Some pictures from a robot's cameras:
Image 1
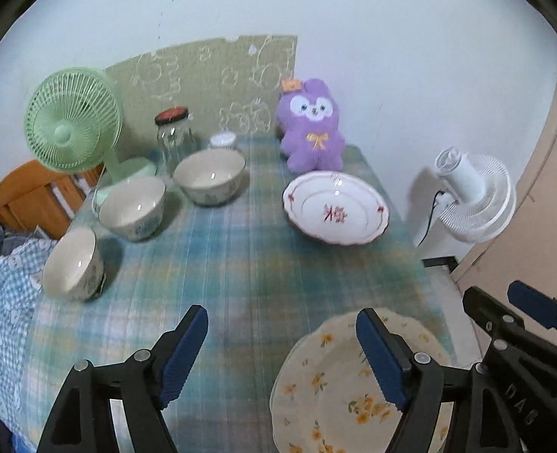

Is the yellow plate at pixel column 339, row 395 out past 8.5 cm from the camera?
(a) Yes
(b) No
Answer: a
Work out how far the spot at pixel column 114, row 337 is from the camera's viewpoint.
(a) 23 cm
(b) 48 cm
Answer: a
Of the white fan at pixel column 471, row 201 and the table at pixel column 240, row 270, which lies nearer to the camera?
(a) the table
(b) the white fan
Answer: a
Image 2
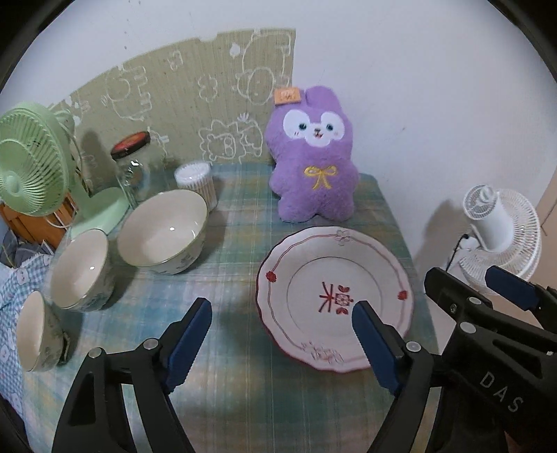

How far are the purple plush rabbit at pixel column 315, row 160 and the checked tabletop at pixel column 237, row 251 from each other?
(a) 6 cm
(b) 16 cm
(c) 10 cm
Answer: b
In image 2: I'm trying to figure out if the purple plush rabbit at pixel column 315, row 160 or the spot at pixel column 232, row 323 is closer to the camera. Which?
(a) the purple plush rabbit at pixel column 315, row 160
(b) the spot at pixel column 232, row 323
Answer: b
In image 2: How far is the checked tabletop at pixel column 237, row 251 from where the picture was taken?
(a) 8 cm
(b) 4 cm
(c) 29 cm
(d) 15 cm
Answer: c
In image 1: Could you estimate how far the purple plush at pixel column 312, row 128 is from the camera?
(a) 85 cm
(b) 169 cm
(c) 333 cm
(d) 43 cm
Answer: d
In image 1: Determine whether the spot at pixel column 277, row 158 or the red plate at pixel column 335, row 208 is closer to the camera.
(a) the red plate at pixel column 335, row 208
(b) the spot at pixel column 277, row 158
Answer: a
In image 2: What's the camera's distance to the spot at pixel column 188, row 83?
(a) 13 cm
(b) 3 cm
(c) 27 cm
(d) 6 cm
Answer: c
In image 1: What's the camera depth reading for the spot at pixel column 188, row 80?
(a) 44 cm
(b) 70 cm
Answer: a
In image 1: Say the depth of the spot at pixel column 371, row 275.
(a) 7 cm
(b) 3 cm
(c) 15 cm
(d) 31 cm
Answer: d
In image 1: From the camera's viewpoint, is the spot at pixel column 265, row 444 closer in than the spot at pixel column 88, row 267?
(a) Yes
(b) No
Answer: a
